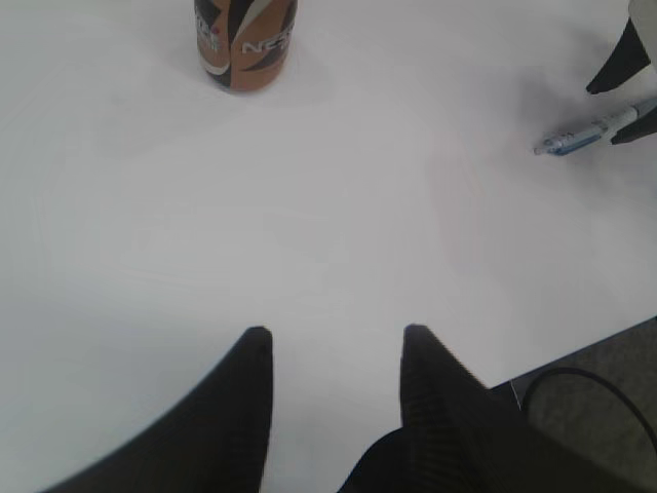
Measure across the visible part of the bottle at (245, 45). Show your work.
Physical size: about 5.3 cm
Edge pixels: (198, 45), (287, 45)
Apparent size = 287 - 198 = 89 px
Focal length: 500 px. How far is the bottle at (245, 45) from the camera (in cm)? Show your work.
Depth = focal length * physical size / apparent size = 500 * 5.3 / 89 = 29.8 cm
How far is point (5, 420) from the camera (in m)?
0.281
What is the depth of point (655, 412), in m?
1.089
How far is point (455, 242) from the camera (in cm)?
35.8
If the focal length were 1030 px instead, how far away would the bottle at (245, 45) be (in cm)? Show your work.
Depth = focal length * physical size / apparent size = 1030 * 5.3 / 89 = 61.3 cm
